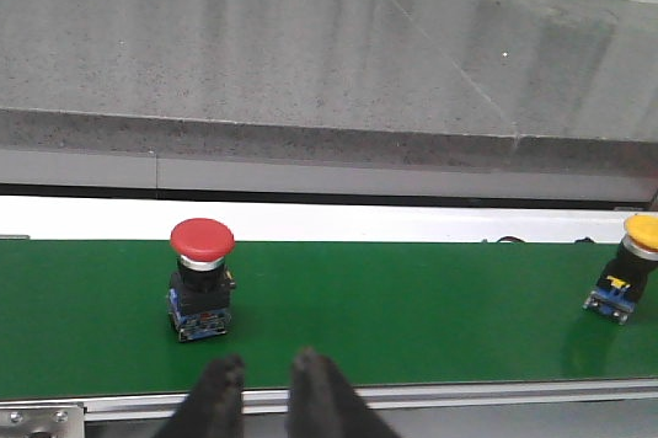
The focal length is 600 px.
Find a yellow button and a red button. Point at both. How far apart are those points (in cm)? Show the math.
Yellow button: at (640, 225), depth: about 43.0 cm
Red button: at (203, 240), depth: about 35.2 cm
Difference in the image plane: about 30.1 cm
Depth difference = 43.0 - 35.2 = 7.8 cm
Straight-line distance = sqrt(difference in the image plane^2 + depth difference^2) = sqrt(30.1^2 + 7.8^2) = 31.1 cm
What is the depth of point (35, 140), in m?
0.572
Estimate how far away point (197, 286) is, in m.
0.365
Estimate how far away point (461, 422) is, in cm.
45.0
